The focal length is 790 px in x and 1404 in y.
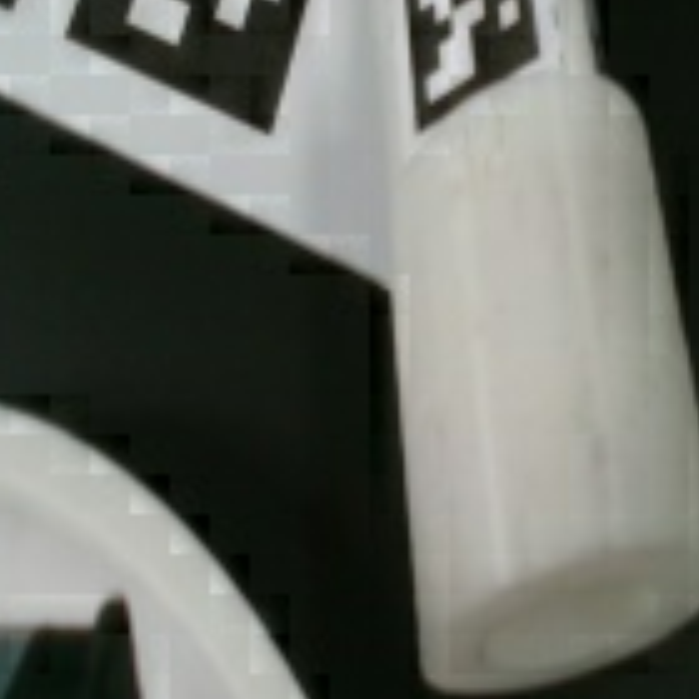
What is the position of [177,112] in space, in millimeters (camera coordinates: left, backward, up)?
(35, -164, 27)

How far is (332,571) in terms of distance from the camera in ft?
0.455

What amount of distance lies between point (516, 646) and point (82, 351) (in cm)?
8.9

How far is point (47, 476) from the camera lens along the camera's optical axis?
12.8 cm

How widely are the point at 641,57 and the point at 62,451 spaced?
115mm

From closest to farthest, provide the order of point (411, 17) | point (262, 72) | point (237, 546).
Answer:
point (411, 17)
point (237, 546)
point (262, 72)

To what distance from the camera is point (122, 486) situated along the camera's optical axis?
0.125 meters

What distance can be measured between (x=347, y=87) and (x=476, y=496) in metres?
0.074

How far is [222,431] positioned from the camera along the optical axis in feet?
0.482

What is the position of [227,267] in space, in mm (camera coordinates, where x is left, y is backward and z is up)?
(24, -155, 9)

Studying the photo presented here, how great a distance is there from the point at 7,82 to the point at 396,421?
0.305 feet

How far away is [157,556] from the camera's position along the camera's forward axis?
122mm

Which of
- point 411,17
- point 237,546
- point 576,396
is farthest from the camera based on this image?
point 237,546

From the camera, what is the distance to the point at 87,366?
0.503 ft

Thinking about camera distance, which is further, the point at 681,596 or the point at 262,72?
the point at 262,72

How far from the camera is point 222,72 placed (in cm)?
16.5

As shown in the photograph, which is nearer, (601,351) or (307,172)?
(601,351)

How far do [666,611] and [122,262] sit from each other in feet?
0.346

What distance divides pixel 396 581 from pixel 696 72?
0.272 feet

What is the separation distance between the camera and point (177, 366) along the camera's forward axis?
0.496ft

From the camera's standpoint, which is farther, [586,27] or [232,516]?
[232,516]

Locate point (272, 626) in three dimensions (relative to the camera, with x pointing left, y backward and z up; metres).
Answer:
(0.013, -0.138, -0.026)

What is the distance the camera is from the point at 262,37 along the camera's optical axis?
16.6 cm
